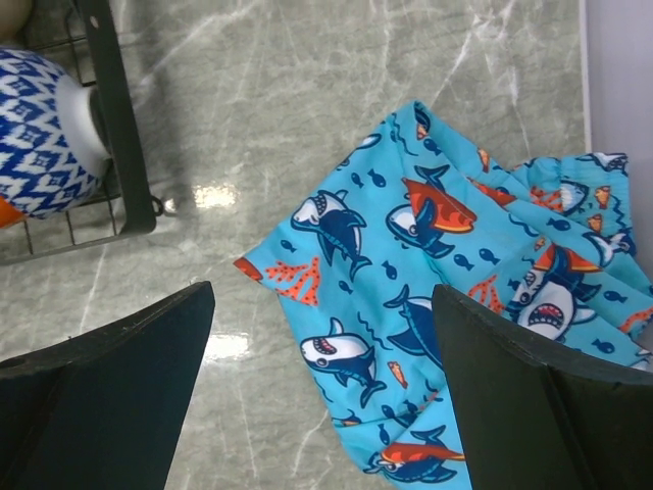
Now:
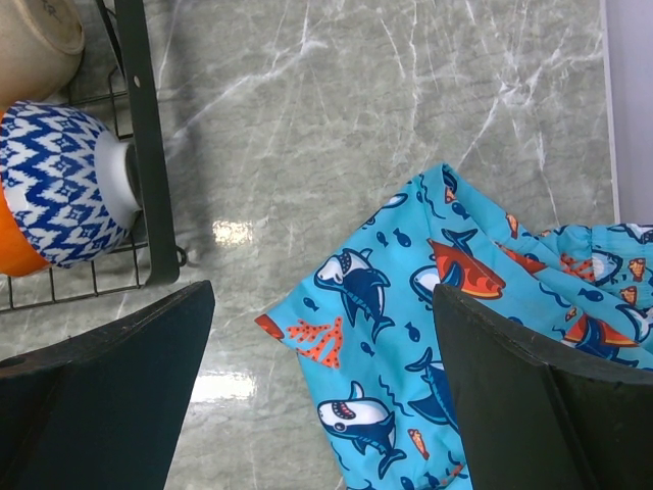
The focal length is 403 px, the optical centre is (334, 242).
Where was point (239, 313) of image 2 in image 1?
[219, 260]
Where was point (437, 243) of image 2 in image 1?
[410, 181]
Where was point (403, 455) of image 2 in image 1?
[384, 386]
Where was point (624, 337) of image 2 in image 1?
[589, 263]
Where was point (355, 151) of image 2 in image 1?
[327, 92]
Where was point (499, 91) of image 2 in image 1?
[472, 24]
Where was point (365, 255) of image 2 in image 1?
[341, 196]
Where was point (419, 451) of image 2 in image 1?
[399, 381]
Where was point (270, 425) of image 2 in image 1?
[256, 365]
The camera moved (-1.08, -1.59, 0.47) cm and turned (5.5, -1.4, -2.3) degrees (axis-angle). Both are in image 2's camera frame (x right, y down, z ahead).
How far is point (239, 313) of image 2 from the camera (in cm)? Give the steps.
In image 1: (219, 260)
Lens distortion: small
Corrected for the turn = (219, 260) rotated by (-5.5, 1.4, 2.3) degrees = (227, 294)
Disparity in y = 294 − 313 = -19 px
Pixels from centre = 294 − 242 = 52 px
Depth = (focal length × move down − pixels from centre × move ahead) / disparity = (403 × (-1.59) − 52 × 0.47) / (-19) = (-640.77 − 24.44) / (-19) = -665.21 / (-19) = 35.0 cm
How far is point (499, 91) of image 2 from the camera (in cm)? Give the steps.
In image 1: (472, 24)
Lens distortion: small
Corrected for the turn = (472, 24) rotated by (-5.5, 1.4, 2.3) degrees = (484, 76)
Disparity in x = 484 − 499 = -15 px
Pixels from centre = 484 − 334 = 150 px
Depth = (focal length × move right − pixels from centre × move ahead) / disparity = (403 × (-1.08) − 150 × 0.47) / (-15) = (-435.24 − 70.5) / (-15) = -505.74 / (-15) = 33.7 cm
